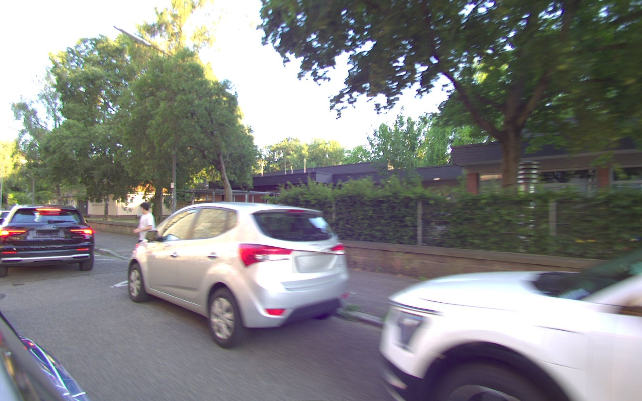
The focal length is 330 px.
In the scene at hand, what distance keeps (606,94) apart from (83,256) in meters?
11.3

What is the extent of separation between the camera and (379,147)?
5229 centimetres

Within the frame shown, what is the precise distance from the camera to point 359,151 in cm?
6265

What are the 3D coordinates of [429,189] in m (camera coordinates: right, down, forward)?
(2.61, -0.22, 7.67)

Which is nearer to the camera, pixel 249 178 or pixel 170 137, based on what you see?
pixel 170 137

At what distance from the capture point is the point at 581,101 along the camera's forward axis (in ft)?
22.8

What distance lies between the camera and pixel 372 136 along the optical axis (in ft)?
170

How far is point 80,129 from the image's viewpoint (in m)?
19.6

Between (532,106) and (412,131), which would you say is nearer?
(532,106)

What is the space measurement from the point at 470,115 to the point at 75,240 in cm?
915

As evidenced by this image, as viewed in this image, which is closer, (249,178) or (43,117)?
(249,178)

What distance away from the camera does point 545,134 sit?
8.54 meters

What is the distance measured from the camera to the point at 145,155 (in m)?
14.3

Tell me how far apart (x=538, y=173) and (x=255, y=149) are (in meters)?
13.4

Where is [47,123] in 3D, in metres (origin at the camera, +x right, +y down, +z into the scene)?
(-26.46, -7.24, 32.88)

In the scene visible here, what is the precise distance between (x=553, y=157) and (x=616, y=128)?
655 centimetres

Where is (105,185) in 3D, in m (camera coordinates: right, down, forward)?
(-16.78, -1.09, 26.55)

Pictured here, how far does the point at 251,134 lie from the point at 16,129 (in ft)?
91.9

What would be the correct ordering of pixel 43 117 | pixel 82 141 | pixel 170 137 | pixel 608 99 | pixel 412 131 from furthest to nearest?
pixel 412 131
pixel 43 117
pixel 82 141
pixel 170 137
pixel 608 99

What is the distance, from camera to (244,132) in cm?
1663

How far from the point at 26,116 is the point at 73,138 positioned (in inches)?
671

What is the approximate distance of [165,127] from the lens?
12281 mm

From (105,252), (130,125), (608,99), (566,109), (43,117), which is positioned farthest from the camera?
(43,117)
